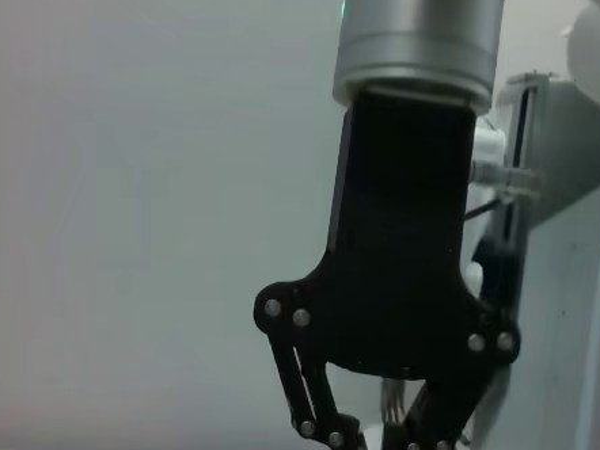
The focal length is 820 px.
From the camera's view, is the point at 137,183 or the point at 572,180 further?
the point at 572,180

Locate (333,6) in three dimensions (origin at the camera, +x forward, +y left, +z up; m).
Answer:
(0.823, -0.032, 0.216)

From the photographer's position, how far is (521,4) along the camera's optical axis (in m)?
2.57

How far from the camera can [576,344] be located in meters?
2.00

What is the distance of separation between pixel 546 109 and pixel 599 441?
1.38m

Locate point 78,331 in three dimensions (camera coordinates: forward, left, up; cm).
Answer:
(85.4, 23.1, -11.1)

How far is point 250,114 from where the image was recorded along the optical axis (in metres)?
0.83

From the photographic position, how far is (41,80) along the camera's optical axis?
831 mm

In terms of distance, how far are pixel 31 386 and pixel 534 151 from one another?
142.3 cm

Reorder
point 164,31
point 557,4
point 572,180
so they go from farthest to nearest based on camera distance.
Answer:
point 557,4 → point 572,180 → point 164,31

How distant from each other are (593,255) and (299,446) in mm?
1316

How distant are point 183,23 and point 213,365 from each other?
349 mm

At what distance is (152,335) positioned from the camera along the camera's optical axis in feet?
2.80

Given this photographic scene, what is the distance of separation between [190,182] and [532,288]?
1349 mm

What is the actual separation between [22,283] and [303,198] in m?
0.31

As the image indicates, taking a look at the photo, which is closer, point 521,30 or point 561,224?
point 561,224

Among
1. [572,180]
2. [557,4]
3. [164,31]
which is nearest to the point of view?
[164,31]

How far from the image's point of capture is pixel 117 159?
0.84m

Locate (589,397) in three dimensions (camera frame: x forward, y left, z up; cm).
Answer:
(202.5, -69.1, -41.5)

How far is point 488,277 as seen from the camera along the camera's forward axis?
6.575 feet

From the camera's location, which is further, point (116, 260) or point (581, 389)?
point (581, 389)

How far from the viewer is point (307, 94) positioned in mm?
828

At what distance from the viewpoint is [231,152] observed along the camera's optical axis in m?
0.83
